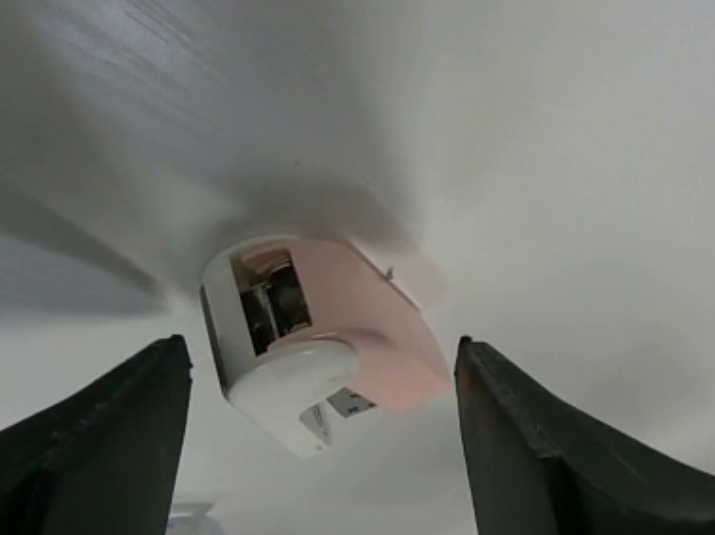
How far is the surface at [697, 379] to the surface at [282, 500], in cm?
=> 18.5 cm
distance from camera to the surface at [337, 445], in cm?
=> 25.2 cm
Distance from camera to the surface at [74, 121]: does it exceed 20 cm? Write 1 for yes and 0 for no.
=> 0
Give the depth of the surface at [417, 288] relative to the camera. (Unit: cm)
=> 17.7 cm
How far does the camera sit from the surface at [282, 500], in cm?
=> 28.7 cm
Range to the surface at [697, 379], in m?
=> 0.322 m
